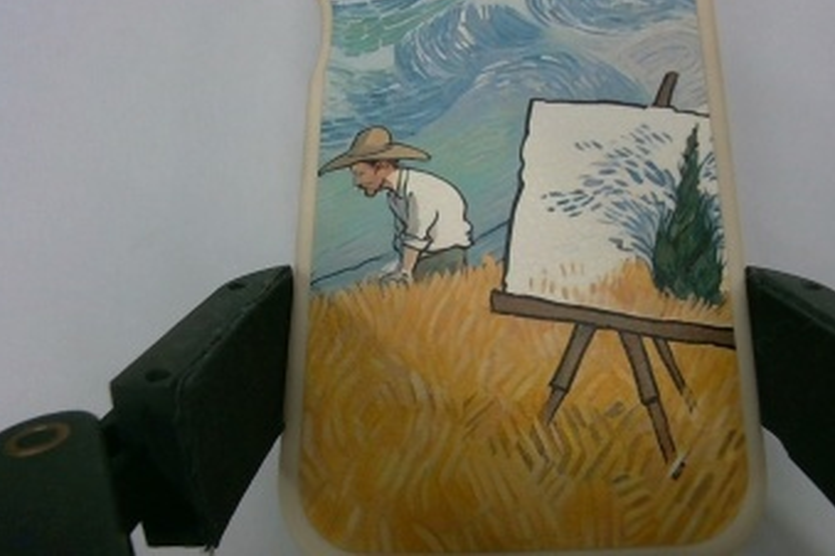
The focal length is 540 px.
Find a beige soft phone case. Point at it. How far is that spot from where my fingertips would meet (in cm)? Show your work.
Where the fingertips would meet: at (511, 301), depth: about 11.2 cm
Beige soft phone case: at (523, 409), depth: about 8.1 cm
Forward = object depth - fingertip depth = 8.1 - 11.2 = -3.1 cm
Right of the fingertips: about -0.1 cm
Down from the fingertips: about 1.4 cm
Straight-line distance = sqrt(forward^2 + right^2 + down^2) = sqrt((-3.1)^2 + (-0.1)^2 + 1.4^2) = 3.4 cm
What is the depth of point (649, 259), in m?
0.083
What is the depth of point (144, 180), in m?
0.136
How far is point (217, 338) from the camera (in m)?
0.068
